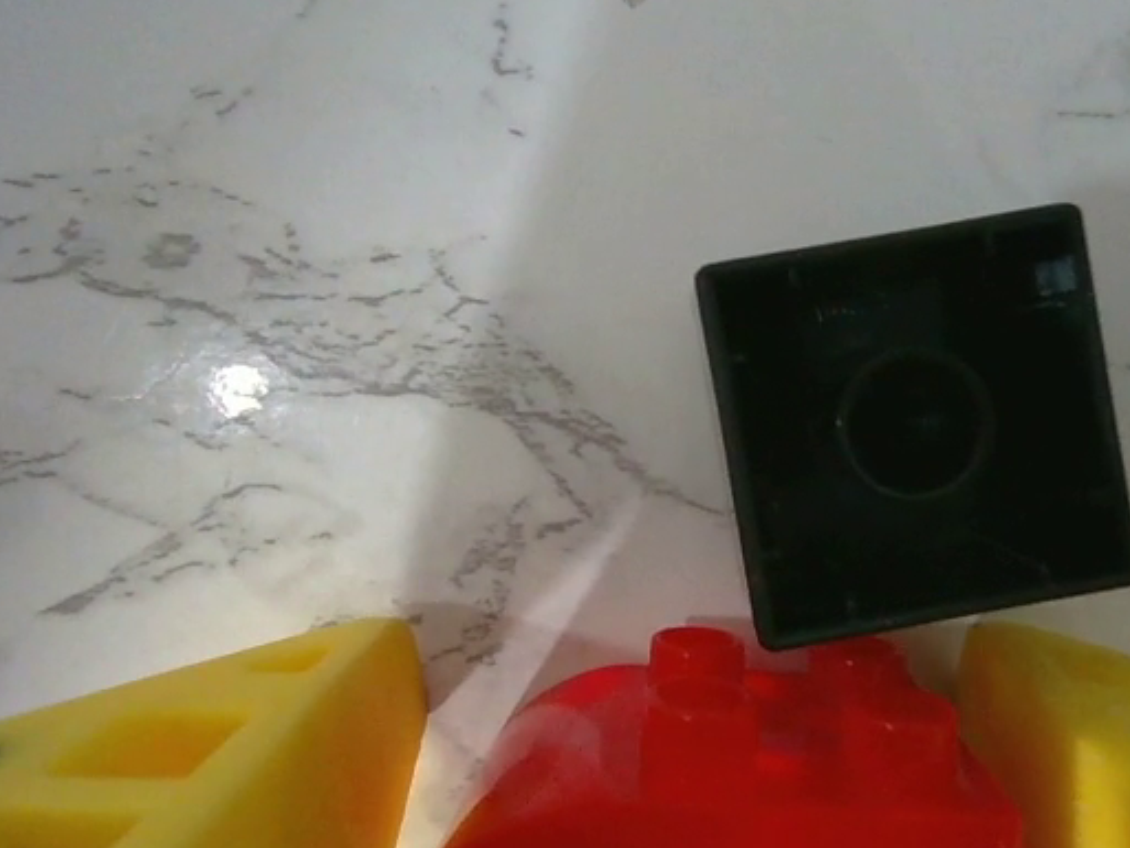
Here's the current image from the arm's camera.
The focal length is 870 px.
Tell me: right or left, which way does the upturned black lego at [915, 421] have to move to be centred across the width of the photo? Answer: left
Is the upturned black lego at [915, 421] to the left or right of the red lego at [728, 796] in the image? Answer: right
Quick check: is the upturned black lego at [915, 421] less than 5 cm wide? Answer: yes
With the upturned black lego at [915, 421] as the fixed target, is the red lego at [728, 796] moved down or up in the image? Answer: up
